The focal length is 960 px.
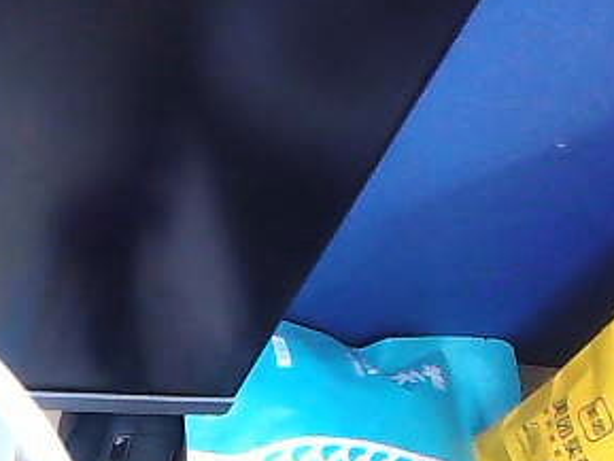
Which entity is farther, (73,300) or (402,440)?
(402,440)

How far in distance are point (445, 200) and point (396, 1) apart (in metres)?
0.295

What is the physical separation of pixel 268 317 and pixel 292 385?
0.676ft

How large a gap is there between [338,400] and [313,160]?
0.971 ft

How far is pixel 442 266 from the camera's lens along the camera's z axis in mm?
580

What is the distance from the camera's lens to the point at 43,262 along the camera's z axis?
311 millimetres

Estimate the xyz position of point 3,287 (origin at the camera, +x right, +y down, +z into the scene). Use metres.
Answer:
(-0.104, 0.020, 0.321)

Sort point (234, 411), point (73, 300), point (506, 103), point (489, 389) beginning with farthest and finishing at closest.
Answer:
point (489, 389) → point (234, 411) → point (506, 103) → point (73, 300)

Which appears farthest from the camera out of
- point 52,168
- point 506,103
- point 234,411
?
point 234,411

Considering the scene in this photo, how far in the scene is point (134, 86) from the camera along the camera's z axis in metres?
0.251

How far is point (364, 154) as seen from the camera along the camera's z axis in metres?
0.286

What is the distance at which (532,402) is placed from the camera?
0.566 meters

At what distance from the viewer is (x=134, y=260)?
1.042 ft

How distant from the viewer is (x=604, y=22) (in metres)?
0.434

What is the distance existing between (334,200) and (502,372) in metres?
0.380

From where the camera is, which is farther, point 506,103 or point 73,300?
point 506,103

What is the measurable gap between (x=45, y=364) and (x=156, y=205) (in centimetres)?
11.0

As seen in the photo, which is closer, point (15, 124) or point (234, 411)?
point (15, 124)

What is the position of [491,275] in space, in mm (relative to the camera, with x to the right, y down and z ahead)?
(109, 27, 595)

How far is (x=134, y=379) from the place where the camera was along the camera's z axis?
38.6 cm

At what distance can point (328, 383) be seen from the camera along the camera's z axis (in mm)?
565

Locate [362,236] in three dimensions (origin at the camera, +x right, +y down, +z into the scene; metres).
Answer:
(0.031, 0.004, 0.547)

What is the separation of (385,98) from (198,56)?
55mm
